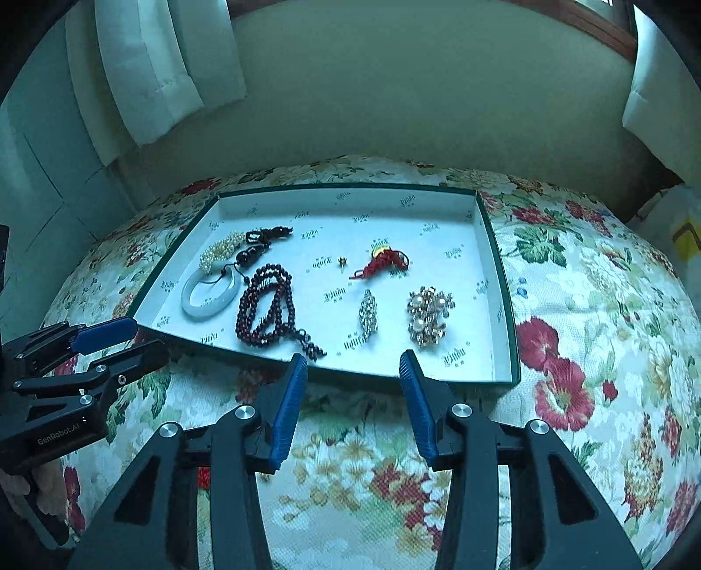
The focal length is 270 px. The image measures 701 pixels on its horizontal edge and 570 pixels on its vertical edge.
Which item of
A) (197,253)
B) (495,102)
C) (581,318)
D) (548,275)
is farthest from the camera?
(495,102)

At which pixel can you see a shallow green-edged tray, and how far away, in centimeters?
(503, 280), 17.8 centimeters

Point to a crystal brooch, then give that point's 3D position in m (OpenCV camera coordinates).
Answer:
(368, 314), at (0.011, 0.015, 0.201)

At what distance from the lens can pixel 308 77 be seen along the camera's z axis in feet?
1.22

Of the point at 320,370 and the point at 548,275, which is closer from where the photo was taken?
the point at 320,370

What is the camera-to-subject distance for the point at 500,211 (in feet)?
1.04

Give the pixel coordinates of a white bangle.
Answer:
[210, 293]

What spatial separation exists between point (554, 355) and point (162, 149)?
858mm

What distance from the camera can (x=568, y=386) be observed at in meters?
0.15

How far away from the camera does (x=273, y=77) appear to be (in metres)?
0.37

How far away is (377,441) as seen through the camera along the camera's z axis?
0.497 feet

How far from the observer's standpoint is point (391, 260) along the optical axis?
0.773 feet

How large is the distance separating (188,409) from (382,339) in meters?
0.17

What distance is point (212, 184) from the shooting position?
1.581 ft

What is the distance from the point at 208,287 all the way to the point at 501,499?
31.3 centimetres

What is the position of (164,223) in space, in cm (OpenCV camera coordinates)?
(-35.7, -13.2, 40.5)

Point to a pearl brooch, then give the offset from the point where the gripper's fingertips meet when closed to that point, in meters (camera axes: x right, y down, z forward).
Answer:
(430, 316), offset (0.054, -0.020, 0.059)

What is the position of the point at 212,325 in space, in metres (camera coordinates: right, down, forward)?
(-0.129, 0.030, 0.220)

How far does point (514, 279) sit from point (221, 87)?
0.52 meters

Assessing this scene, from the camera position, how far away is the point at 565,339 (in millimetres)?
173

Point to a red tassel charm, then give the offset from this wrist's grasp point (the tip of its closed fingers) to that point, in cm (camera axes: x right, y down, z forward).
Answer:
(383, 262), offset (2.5, -6.3, 10.4)

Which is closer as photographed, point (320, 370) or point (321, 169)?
point (320, 370)
